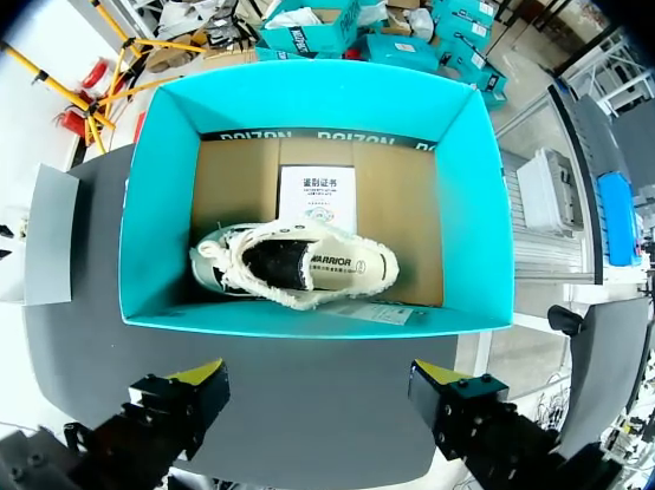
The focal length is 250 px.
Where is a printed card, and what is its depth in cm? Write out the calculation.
Pixel: (317, 193)
Opposite edges: (279, 198), (356, 198)
Apparent size = 356 - 279 = 77 px
Actual size ~ 11.2 cm
Distance from the camera = focal length * actual size / apparent size = 250 * 11.2 / 77 = 36.4 cm
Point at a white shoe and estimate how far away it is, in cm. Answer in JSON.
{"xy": [296, 265], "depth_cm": 26.7}
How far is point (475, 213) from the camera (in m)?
0.258
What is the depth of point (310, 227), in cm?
25.4
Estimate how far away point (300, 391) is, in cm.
35.0
